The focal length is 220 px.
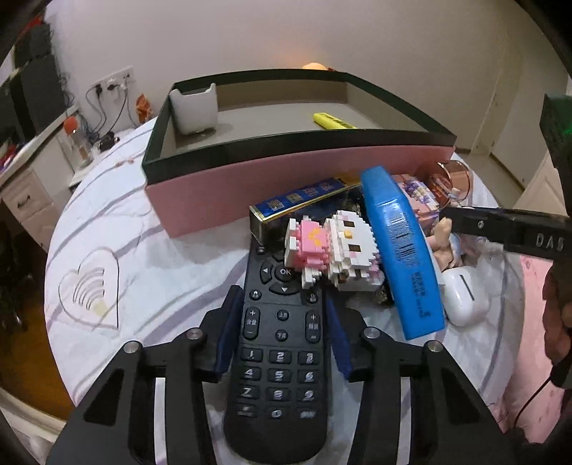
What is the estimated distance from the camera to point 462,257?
5.26 inches

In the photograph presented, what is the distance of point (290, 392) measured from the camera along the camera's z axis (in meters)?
0.077

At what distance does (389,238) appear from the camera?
0.333 feet

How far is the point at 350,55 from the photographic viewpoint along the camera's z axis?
3.059 ft

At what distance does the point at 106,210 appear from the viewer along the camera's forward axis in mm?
150

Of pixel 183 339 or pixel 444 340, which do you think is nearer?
pixel 183 339

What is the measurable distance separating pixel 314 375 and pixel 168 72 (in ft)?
4.042

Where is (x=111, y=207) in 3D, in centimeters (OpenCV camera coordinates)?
(-15.1, -2.5, 15.3)

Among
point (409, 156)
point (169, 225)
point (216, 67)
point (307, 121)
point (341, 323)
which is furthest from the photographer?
point (216, 67)

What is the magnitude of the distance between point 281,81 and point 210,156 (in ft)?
0.848

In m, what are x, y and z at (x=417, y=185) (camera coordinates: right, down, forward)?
(0.114, -0.042, 0.156)

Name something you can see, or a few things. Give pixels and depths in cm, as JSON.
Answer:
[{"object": "black remote control", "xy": [279, 361], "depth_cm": 8.7}, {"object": "white earbud case", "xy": [464, 300], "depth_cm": 9.8}, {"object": "white cup", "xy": [193, 111], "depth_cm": 19.5}, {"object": "blue case", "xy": [404, 250], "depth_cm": 9.5}]

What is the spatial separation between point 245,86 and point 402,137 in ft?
0.786

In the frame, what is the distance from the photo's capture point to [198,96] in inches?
7.48

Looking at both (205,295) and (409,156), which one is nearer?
(205,295)

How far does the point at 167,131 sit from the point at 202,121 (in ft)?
0.168

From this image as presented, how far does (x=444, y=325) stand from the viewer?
0.245 feet

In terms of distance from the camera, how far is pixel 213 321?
0.084 m
